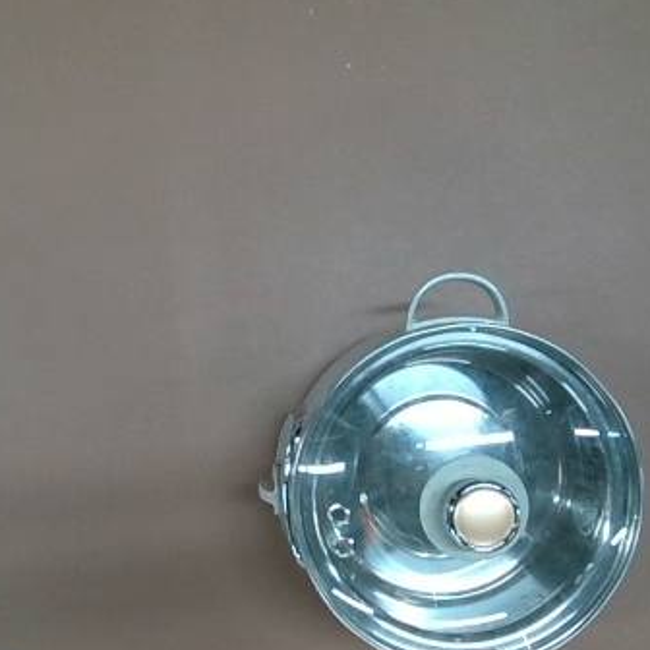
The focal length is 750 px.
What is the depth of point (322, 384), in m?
0.63
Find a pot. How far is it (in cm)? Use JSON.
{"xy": [453, 488], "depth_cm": 46.9}
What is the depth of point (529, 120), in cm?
62.6
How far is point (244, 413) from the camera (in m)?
0.64
